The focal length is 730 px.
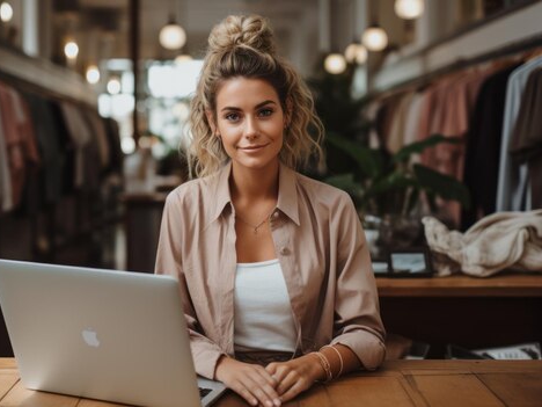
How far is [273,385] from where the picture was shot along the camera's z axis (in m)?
1.30

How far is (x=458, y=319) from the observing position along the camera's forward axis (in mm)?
2426

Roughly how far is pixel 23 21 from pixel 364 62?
416cm

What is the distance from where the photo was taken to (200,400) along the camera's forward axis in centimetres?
120

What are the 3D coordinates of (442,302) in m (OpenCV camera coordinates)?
(0.57, 0.32, 2.42)

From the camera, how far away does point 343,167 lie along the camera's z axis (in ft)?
14.3

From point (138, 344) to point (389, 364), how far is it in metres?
0.59

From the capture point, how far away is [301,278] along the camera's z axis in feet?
5.23

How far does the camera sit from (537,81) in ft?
9.98

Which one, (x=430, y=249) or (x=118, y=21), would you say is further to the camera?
(x=118, y=21)

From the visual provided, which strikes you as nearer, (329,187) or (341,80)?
(329,187)

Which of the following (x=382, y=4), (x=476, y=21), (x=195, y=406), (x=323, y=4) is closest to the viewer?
(x=195, y=406)

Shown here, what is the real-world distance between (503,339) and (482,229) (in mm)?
368

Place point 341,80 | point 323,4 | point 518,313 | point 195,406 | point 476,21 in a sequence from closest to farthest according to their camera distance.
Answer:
point 195,406
point 518,313
point 476,21
point 341,80
point 323,4

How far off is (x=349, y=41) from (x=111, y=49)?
5.50 m

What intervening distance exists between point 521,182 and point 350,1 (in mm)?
7683

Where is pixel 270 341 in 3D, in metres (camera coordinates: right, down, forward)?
(0.00, 0.31, 1.63)

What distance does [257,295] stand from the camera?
5.27ft

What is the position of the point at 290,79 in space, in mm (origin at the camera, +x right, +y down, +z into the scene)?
(45, -290, 1705)

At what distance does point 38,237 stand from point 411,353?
518 centimetres

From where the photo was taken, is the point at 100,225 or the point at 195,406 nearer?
the point at 195,406

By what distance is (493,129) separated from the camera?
359 centimetres

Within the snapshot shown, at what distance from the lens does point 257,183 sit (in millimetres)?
1703
